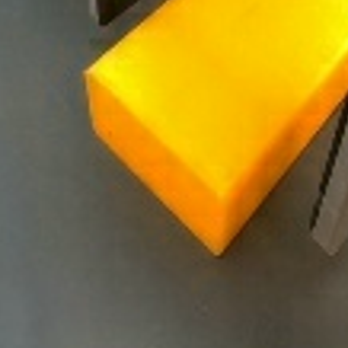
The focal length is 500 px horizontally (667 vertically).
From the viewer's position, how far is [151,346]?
0.408 feet

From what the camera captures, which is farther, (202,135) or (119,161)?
(119,161)

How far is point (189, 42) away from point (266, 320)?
0.065 metres

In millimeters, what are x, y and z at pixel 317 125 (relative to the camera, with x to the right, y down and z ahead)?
(42, -10, 146)

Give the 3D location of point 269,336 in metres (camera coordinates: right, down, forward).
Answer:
(0.024, 0.031, 0.125)

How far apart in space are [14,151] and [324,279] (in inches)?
3.78

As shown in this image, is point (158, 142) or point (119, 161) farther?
point (119, 161)

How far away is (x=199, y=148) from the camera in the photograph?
0.424ft

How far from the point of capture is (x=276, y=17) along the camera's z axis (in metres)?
0.155

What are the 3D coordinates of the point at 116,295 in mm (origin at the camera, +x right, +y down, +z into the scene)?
(-15, 24, 132)

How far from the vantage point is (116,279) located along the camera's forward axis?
134 mm

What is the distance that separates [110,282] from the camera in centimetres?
13.3

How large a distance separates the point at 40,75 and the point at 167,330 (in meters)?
0.084

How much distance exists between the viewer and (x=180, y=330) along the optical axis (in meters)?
0.126

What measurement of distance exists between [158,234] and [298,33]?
62mm

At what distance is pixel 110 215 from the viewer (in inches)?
5.65

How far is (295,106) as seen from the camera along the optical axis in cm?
13.7

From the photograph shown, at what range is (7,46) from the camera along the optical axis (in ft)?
0.588

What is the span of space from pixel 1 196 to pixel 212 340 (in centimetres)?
6.9

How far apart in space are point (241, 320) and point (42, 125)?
0.078 meters
